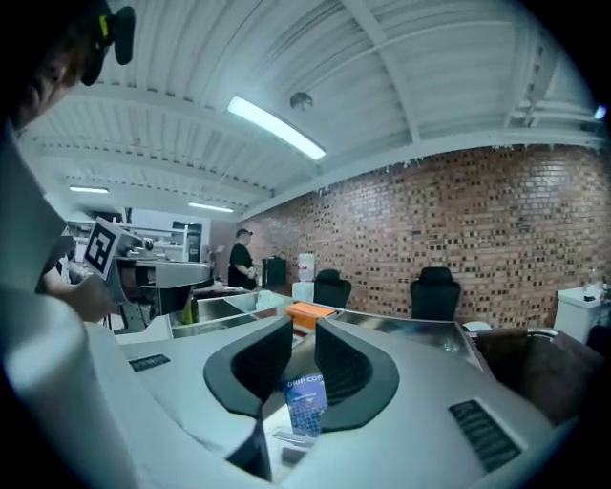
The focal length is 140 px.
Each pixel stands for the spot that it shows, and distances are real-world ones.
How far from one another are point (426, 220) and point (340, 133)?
7.010 feet

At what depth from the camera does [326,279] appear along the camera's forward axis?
7.125 ft

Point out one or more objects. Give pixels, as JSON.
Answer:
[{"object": "blue packet", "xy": [306, 406]}]

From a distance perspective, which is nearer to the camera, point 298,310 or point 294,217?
point 298,310

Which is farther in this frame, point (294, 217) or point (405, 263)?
point (294, 217)

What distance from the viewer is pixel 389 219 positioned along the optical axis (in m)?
2.208

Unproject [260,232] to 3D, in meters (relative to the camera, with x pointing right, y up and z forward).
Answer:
(-1.494, 0.491, 5.380)

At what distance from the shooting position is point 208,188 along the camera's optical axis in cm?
448.1

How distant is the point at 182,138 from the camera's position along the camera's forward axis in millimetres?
2072

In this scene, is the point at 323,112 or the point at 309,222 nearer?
the point at 323,112

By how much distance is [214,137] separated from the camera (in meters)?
2.233

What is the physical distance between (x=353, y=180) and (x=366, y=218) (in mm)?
874

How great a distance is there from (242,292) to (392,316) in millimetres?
2440

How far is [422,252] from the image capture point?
5.911 feet

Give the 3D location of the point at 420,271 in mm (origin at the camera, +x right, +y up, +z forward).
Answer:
(1863, -405, 1799)

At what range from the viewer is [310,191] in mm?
3602

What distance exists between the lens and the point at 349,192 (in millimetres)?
2789

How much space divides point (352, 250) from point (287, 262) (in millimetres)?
1982
